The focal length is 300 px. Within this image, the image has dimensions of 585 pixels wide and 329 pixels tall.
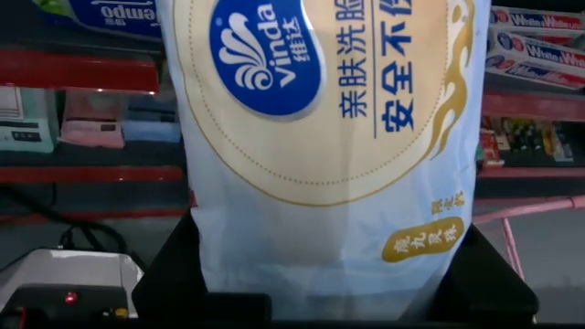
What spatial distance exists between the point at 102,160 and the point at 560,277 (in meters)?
2.08

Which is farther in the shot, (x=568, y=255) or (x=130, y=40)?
(x=568, y=255)

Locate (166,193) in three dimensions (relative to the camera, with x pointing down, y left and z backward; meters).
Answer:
(0.096, 0.419, -1.016)

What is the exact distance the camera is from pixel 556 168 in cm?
92.5

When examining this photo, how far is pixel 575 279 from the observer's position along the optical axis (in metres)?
1.54

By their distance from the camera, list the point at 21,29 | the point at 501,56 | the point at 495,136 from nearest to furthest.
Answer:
the point at 21,29
the point at 501,56
the point at 495,136

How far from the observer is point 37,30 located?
0.859ft

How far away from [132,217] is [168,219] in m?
0.12

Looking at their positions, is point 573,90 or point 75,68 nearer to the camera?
point 75,68

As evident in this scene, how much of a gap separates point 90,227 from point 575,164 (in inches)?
62.74

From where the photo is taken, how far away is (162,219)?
1.06 metres

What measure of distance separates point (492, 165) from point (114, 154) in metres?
1.00

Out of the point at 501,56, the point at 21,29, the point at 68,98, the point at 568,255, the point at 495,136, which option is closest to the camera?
the point at 21,29

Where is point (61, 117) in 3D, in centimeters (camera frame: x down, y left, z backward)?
(-9.9, 47.2, -61.5)

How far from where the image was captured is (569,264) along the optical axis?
1.55 m

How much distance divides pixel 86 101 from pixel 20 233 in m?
0.63

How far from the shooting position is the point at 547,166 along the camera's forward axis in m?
0.92

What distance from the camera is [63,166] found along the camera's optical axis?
2.022 ft

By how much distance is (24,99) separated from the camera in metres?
0.56

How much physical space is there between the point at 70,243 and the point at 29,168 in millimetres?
480

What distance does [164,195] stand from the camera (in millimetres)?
1015

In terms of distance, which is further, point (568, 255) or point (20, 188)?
point (568, 255)

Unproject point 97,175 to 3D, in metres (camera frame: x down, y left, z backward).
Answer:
(0.023, 0.421, -0.651)
